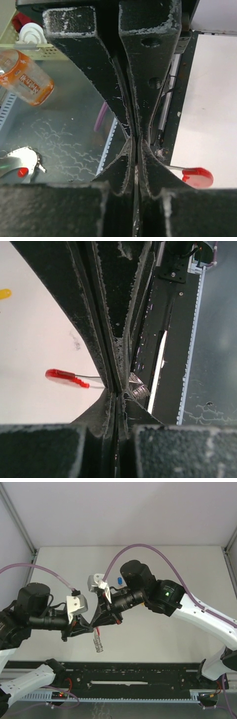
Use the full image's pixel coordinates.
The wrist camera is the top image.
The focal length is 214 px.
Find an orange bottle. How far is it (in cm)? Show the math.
Location: (22, 74)
Edge pixels: (4, 87), (25, 55)
Size in the image = sqrt((25 - 4)^2 + (87 - 55)^2) = 38 px
True size ≈ 9.3 cm
Distance = focal length * true size / size in the image = 214 * 9.3 / 38 = 52.4 cm
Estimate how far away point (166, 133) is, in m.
0.520
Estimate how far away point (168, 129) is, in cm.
52.4
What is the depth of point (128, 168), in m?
0.091
